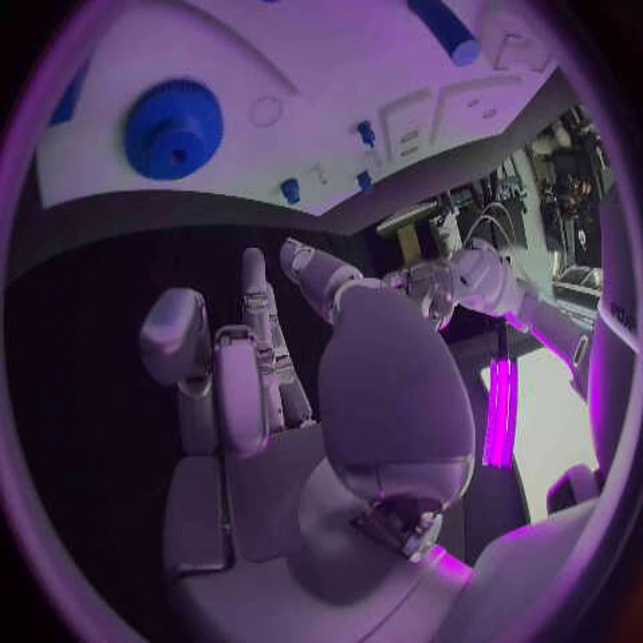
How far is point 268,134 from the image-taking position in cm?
11.7

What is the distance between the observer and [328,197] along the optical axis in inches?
11.63

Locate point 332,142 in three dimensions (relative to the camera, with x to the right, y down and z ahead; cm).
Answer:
(1.8, -15.5, 15.8)

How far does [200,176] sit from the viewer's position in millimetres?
122

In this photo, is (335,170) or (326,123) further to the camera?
(335,170)

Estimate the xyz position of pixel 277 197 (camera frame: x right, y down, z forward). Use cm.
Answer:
(-5.4, -14.0, 22.9)

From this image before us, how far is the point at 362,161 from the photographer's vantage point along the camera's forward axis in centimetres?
21.3

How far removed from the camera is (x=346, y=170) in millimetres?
227

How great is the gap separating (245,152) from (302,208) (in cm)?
17.9

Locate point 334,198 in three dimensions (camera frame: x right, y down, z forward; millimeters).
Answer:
(33, -186, 310)

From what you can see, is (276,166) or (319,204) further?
(319,204)

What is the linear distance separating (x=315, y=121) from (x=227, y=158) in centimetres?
8.1

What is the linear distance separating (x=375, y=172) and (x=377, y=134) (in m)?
0.103

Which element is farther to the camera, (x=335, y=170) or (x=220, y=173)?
(x=335, y=170)

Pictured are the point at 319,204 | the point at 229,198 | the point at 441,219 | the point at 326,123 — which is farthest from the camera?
the point at 441,219

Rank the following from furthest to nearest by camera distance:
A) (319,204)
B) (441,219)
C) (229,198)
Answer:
(441,219) > (319,204) > (229,198)

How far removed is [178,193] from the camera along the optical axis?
128mm

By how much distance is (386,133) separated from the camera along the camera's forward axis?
15.6cm

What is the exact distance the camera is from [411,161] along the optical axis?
0.237 metres

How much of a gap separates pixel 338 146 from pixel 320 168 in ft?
0.123

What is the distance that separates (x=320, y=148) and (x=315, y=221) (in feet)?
0.796

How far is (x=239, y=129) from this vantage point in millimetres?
99

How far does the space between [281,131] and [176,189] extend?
4.05 inches
